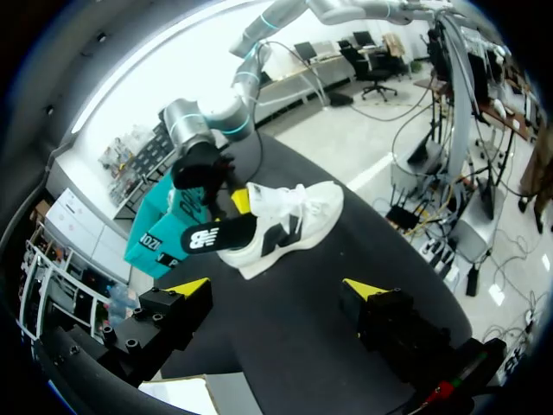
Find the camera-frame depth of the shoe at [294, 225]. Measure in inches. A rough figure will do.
14 inches.
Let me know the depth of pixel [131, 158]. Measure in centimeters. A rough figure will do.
220 centimeters.
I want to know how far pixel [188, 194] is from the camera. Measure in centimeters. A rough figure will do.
58 centimeters.
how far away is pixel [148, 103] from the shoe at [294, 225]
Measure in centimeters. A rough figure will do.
326 centimeters.
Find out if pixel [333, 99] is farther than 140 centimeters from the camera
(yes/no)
Yes.
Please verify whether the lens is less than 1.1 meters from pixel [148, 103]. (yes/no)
No.
